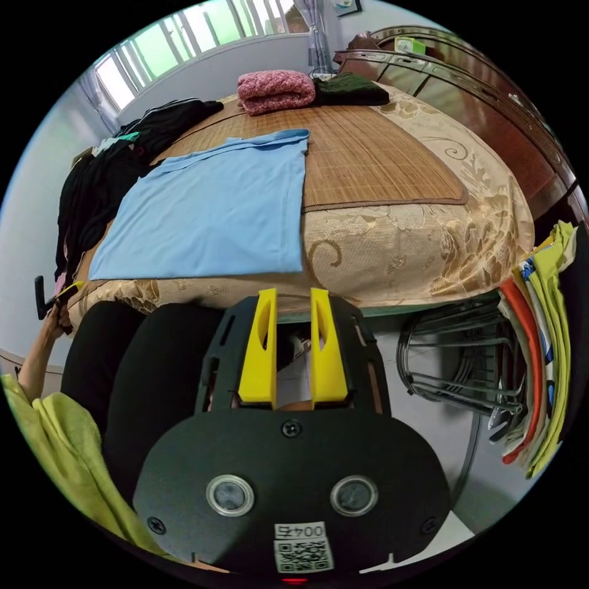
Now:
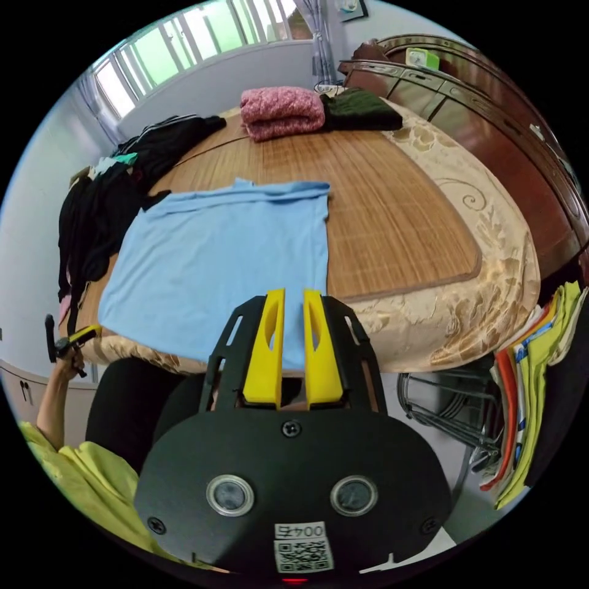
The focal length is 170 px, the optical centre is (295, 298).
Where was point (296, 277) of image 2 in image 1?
[280, 190]
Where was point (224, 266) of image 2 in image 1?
[214, 194]
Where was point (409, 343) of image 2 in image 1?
[403, 257]
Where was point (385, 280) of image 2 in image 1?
[368, 194]
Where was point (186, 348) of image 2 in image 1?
[167, 268]
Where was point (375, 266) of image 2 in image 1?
[357, 184]
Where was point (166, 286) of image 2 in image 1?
[157, 222]
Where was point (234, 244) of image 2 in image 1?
[225, 178]
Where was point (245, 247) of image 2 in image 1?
[234, 178]
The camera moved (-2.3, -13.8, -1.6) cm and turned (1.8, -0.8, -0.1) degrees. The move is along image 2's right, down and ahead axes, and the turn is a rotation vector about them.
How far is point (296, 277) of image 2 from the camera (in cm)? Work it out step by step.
Match in image 1: (280, 190)
Lens distortion: too large to triangulate
Depth ≈ 27.5 cm
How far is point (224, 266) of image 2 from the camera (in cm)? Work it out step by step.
Match in image 1: (214, 194)
Lens distortion: too large to triangulate
Depth ≈ 30.7 cm
